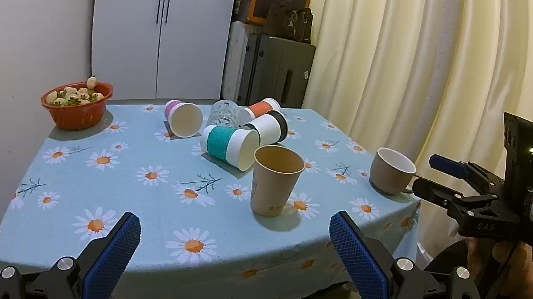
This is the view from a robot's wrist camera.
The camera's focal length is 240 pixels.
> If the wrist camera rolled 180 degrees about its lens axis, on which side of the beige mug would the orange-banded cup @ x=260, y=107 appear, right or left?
right
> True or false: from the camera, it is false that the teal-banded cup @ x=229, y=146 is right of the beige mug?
true
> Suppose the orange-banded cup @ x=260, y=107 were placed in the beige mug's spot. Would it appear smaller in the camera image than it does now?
no
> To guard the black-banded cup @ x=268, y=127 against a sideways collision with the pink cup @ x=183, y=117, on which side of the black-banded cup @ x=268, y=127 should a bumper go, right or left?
left
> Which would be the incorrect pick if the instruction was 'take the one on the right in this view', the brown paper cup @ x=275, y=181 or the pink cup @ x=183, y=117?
the pink cup
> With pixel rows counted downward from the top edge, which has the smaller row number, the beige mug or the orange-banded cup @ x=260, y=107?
the orange-banded cup
